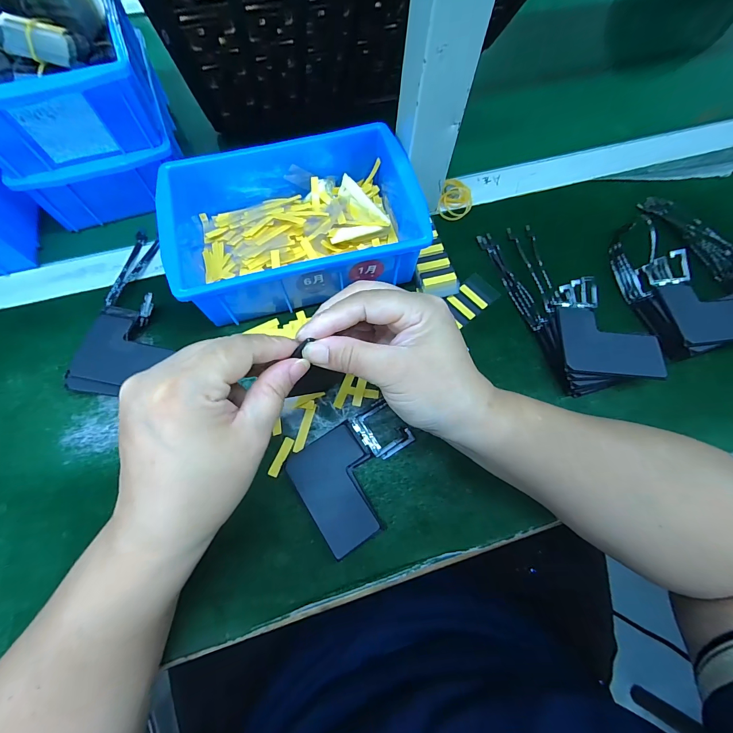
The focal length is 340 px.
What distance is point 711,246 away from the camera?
12.88 inches

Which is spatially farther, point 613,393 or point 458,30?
point 613,393

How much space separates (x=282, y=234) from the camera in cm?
30.6

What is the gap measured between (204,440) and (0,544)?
220 mm

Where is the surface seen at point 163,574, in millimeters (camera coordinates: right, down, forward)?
(-90, 92, 152)

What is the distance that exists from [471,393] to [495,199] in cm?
27.2

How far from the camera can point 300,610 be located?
22.4cm

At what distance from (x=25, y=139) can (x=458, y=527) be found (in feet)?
1.416

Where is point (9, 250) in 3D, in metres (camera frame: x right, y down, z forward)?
(-0.308, -0.100, 0.297)

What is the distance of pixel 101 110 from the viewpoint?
259 mm

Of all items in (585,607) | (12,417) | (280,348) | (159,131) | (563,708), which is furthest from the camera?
(585,607)

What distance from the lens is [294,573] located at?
0.232 metres

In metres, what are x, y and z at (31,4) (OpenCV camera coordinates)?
(-0.249, -0.268, 0.256)

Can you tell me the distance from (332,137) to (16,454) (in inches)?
14.03

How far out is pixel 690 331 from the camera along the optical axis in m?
0.283

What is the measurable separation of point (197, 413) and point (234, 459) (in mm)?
27

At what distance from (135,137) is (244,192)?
89 mm

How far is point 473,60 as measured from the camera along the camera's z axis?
0.762 feet

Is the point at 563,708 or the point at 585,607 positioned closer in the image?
the point at 563,708

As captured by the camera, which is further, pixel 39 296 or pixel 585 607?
pixel 585 607

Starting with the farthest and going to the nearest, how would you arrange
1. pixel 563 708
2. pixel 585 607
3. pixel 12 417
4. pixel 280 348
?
1. pixel 585 607
2. pixel 12 417
3. pixel 563 708
4. pixel 280 348

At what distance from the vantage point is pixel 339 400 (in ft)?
0.908

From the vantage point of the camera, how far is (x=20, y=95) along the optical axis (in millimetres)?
240
